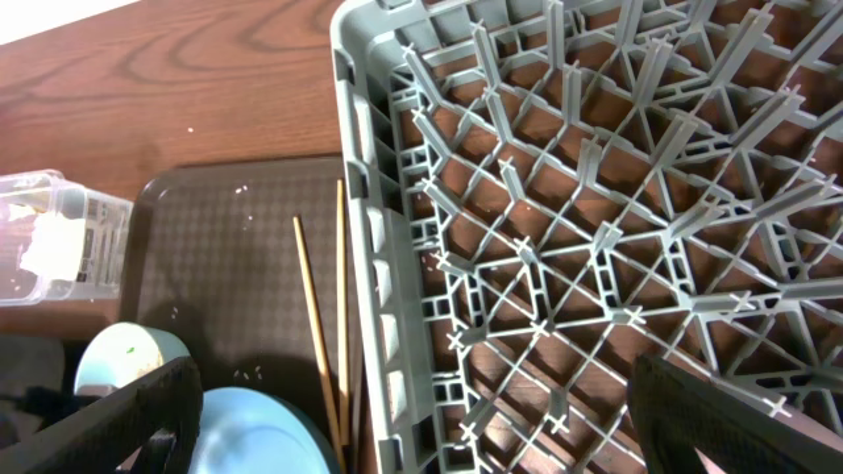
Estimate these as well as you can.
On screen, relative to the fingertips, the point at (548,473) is lower.
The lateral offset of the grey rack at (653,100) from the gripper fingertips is 180 millimetres to the right.
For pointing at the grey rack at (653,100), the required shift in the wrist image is up.
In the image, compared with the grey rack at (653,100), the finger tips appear lower.
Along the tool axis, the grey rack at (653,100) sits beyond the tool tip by 270 millimetres.
